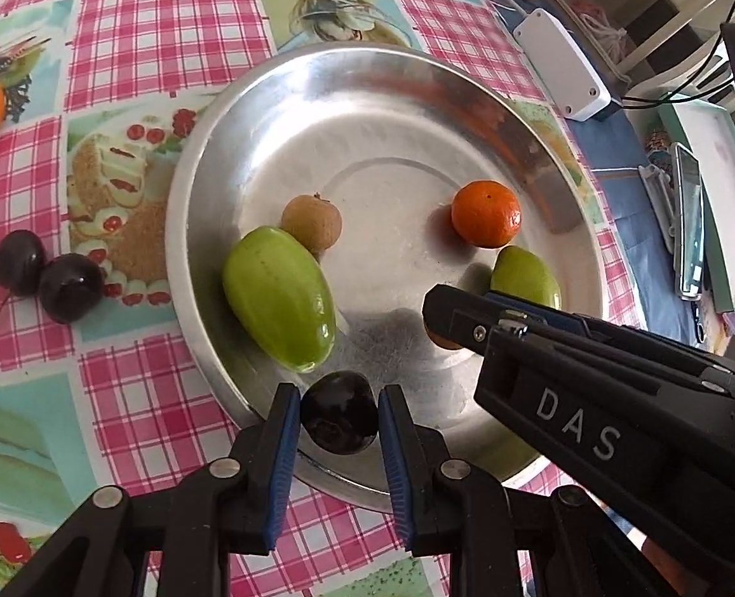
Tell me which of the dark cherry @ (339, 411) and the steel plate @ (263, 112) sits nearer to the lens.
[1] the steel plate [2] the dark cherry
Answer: 2
